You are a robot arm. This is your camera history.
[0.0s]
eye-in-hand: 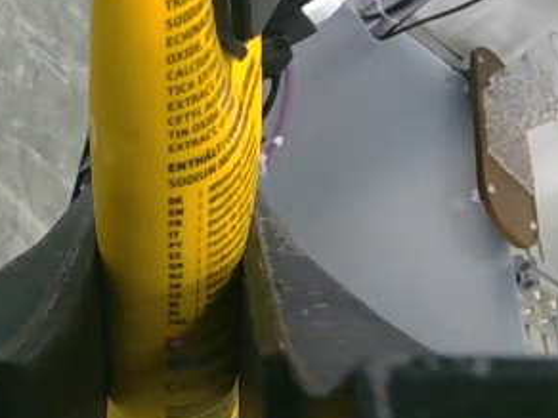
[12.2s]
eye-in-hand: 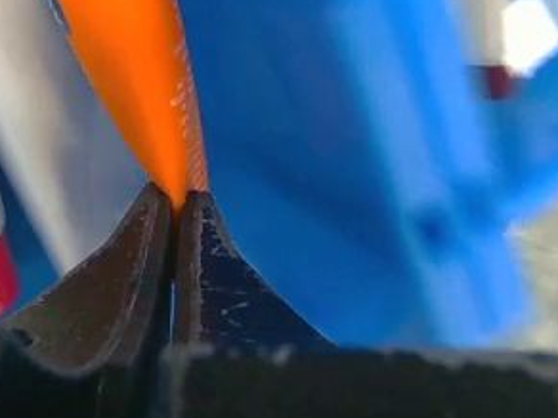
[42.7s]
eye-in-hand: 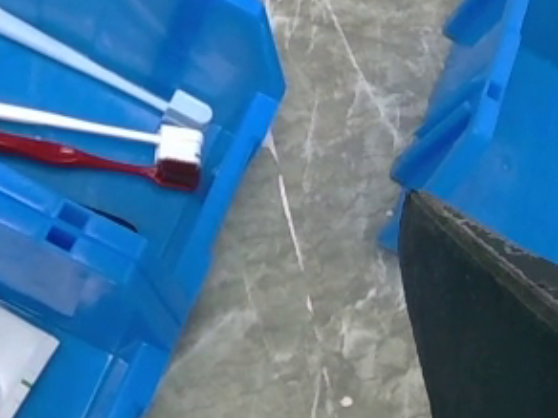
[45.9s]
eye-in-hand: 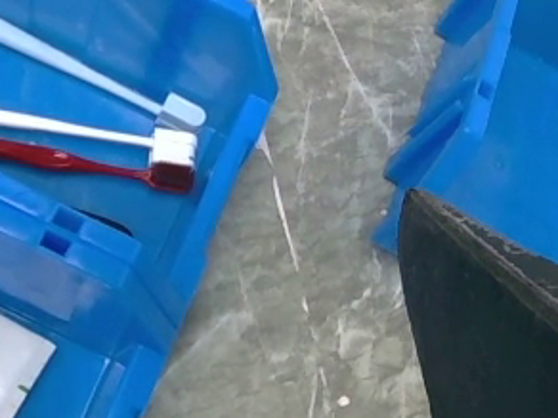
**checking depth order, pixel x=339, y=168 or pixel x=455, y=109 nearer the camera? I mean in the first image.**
Out of pixel x=339, y=168 and pixel x=455, y=109, closest to the camera is pixel x=339, y=168.

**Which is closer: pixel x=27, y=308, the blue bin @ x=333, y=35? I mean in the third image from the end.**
Comparing how far pixel x=27, y=308 and the blue bin @ x=333, y=35 are from the camera, the nearer is pixel x=27, y=308.

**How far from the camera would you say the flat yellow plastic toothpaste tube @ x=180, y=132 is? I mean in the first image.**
The flat yellow plastic toothpaste tube @ x=180, y=132 is at a depth of 0.088 m.

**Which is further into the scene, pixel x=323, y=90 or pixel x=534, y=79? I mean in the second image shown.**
Of pixel x=323, y=90 and pixel x=534, y=79, the one farther from the camera is pixel x=534, y=79.

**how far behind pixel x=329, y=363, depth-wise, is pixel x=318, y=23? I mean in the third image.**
The depth gap between pixel x=329, y=363 and the farther pixel x=318, y=23 is 0.085 m.

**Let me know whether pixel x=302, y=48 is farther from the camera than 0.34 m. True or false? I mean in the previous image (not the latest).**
True

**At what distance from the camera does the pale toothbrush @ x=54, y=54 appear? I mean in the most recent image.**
The camera's distance to the pale toothbrush @ x=54, y=54 comes out to 0.435 m.

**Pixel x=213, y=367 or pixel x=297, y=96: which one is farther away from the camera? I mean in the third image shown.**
Of pixel x=213, y=367 and pixel x=297, y=96, the more distant from the viewpoint is pixel x=297, y=96.

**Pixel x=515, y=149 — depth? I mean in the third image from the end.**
Along the camera's viewing axis, pixel x=515, y=149 is 0.249 m out.

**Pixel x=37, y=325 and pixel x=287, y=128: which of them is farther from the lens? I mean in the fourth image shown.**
Comparing how far pixel x=37, y=325 and pixel x=287, y=128 are from the camera, the farther is pixel x=287, y=128.

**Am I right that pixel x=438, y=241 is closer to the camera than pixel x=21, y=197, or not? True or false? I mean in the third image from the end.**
True

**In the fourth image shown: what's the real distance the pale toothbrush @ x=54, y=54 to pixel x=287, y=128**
Measured in 3D, the distance from the pale toothbrush @ x=54, y=54 to pixel x=287, y=128 is 0.155 m.

